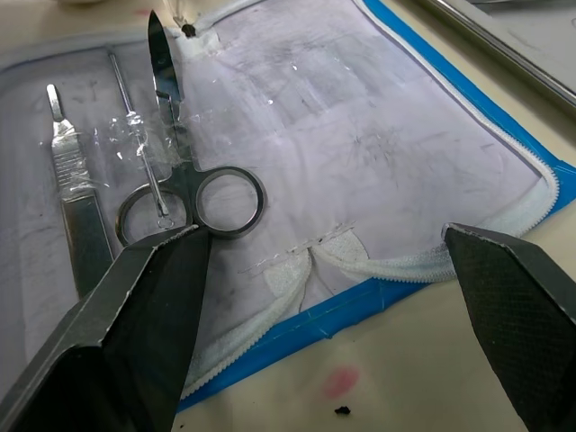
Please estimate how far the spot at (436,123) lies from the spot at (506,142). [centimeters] Around 2.4 cm.
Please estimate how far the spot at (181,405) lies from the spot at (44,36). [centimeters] Around 19.4 cm.
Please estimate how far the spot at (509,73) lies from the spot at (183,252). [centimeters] Around 14.9 cm.
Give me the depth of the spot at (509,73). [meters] It's 0.146 m away.
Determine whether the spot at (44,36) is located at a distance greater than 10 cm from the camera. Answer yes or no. Yes
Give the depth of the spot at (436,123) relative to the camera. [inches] Its depth is about 5.1 in.
